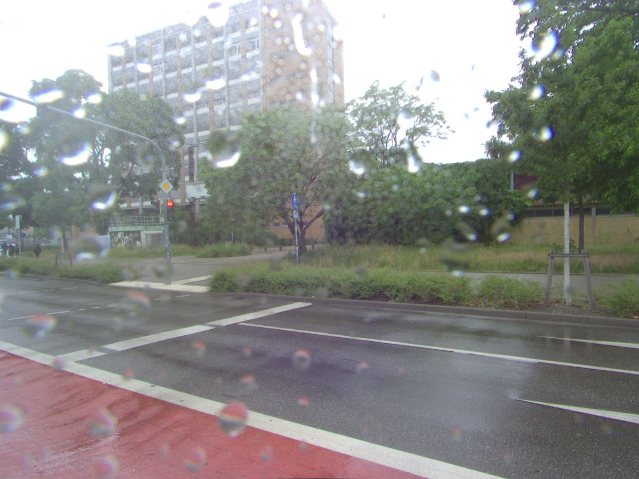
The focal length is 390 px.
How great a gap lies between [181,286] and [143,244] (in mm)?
24444

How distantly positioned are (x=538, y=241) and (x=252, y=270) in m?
20.8

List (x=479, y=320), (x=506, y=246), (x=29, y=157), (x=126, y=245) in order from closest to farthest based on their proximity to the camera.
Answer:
(x=479, y=320) → (x=506, y=246) → (x=126, y=245) → (x=29, y=157)

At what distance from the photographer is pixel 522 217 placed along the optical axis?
25.4 metres

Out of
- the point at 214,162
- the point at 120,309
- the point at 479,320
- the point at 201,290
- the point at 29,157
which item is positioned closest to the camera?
the point at 479,320

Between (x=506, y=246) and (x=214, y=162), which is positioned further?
(x=506, y=246)

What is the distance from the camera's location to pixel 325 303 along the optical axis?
10.1 metres

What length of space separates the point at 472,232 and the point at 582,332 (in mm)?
20583

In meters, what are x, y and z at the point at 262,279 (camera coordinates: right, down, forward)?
(-1.71, 1.15, 11.63)

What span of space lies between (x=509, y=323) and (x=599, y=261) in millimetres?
8285

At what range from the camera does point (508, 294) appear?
851 centimetres

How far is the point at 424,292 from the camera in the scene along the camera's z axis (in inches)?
369

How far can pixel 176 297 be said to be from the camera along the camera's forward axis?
11.4m

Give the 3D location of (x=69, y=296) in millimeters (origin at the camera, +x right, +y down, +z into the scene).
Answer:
(-7732, 1698, 11974)

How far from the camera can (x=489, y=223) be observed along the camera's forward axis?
2619 cm

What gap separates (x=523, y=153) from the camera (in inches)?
324

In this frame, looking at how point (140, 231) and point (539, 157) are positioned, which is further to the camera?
point (140, 231)

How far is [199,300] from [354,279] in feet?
14.4

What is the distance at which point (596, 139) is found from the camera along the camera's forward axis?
8.25 metres

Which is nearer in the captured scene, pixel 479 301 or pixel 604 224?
pixel 479 301

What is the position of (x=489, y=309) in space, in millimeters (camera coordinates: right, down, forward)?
(3644, 1446, 8419)

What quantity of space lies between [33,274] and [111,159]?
80.9ft

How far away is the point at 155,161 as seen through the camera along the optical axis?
44.8 meters
